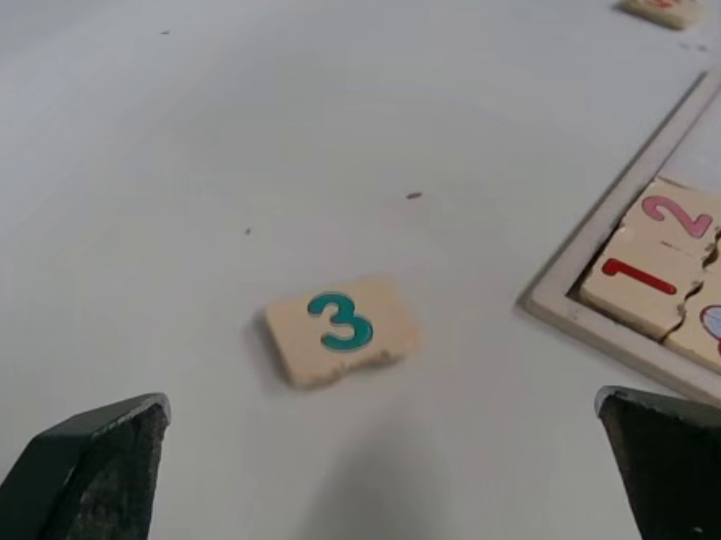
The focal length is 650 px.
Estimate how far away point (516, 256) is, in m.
0.197
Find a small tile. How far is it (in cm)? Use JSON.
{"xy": [638, 282], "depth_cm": 18.5}
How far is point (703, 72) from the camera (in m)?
0.290
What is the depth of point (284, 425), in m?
0.151
